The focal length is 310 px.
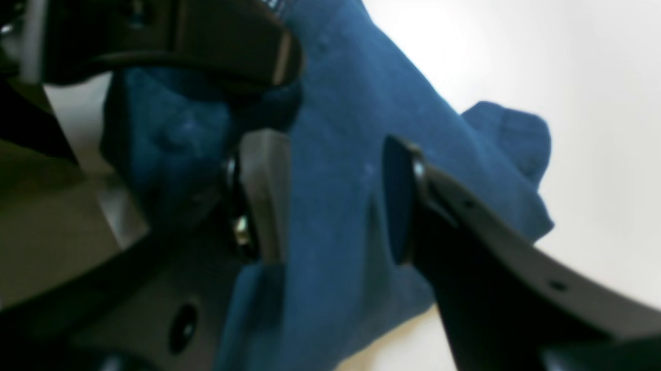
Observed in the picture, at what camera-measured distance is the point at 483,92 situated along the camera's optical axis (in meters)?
0.202

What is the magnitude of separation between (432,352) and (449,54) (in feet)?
0.623

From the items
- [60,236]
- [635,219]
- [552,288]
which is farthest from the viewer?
[60,236]

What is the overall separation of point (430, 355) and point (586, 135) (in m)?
0.165

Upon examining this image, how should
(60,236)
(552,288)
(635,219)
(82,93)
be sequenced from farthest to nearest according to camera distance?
1. (60,236)
2. (82,93)
3. (635,219)
4. (552,288)

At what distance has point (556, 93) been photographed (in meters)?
0.194

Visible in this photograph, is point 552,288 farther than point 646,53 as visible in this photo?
No

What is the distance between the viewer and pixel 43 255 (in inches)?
43.18

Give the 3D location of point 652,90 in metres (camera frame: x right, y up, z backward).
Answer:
(0.202, 0.060, -0.186)

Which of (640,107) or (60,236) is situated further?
(60,236)

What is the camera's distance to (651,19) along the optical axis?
0.632 feet

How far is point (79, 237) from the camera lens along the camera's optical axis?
43.02 inches

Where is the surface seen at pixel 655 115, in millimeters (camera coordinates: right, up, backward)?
(200, 43, -183)

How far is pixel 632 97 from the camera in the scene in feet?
0.612

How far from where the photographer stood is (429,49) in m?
0.210

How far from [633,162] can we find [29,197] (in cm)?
162.0

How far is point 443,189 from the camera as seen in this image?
0.276ft

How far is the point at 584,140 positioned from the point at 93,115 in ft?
1.133

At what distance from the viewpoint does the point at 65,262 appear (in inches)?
42.57

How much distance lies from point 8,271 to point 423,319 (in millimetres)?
1528

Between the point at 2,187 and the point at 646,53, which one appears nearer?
the point at 646,53

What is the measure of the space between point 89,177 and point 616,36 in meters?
0.377

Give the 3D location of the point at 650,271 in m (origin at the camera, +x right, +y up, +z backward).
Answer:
(0.181, -0.049, -0.170)
